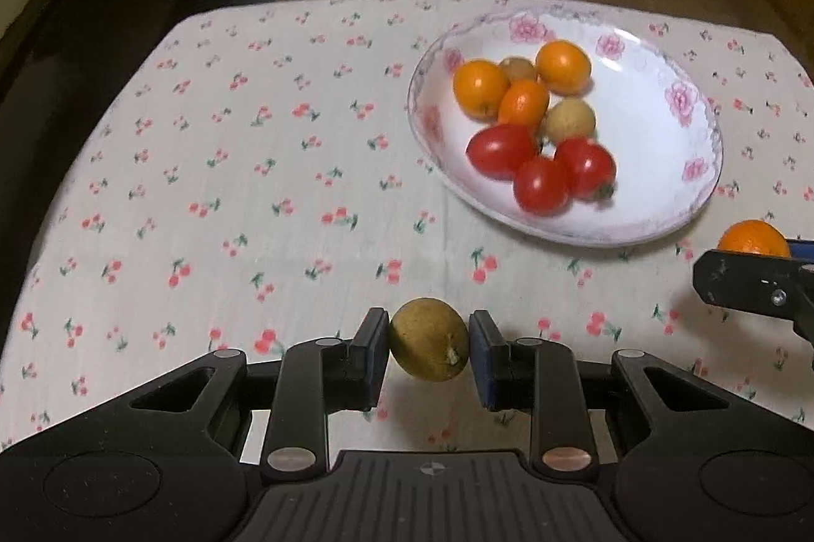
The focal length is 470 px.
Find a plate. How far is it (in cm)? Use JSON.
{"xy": [657, 123], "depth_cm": 27.1}
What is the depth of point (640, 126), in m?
0.274
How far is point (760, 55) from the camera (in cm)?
32.8
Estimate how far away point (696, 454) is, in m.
0.054
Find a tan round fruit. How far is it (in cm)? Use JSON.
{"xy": [427, 337], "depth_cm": 14.1}
